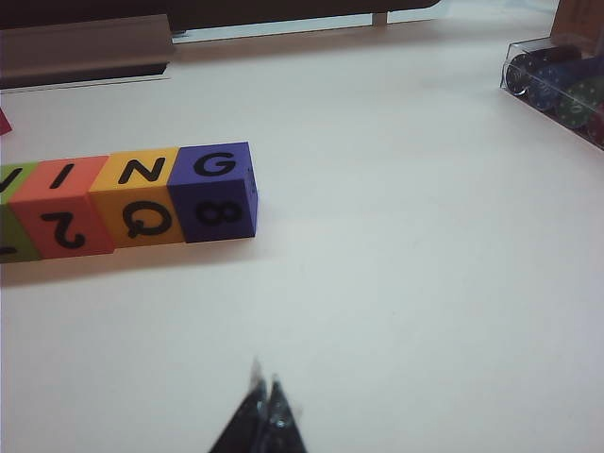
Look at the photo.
to reach the green block at (17, 247) do the jaws go right? Answer: No
Are my fingertips within 60 centimetres of the red block at (53, 207)? Answer: Yes
Along the approach direction, how far must the gripper still advance to reach the green block at (17, 247)? Answer: 18.8 centimetres
